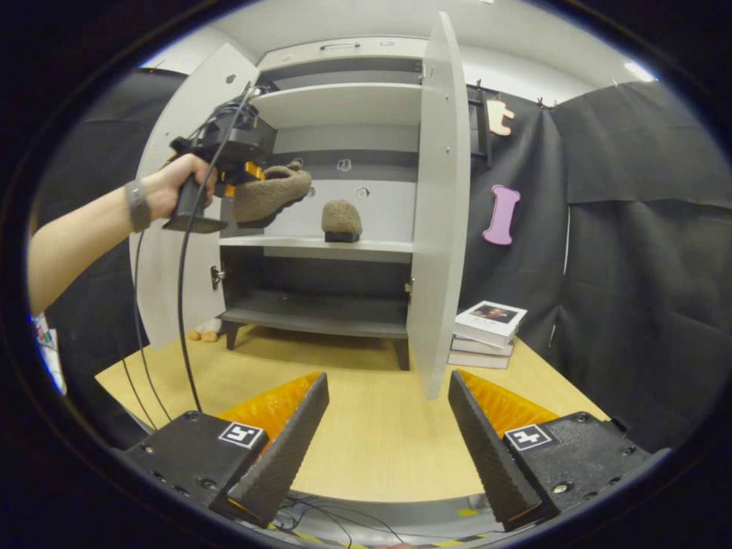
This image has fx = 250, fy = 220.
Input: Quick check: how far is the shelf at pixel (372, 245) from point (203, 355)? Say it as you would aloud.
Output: fifty-five centimetres
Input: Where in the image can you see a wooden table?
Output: (372, 435)
